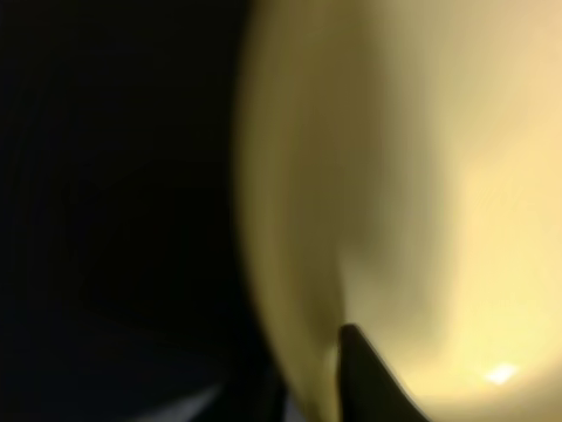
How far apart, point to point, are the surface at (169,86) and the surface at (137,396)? About 6.8 cm.
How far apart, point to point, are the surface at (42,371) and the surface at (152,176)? About 4.5 cm.
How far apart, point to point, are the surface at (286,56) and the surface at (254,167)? About 2.7 cm.
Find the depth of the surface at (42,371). About 8.0 cm.
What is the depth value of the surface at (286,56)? About 9.0 cm.
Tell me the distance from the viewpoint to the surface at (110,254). About 8.1 cm.
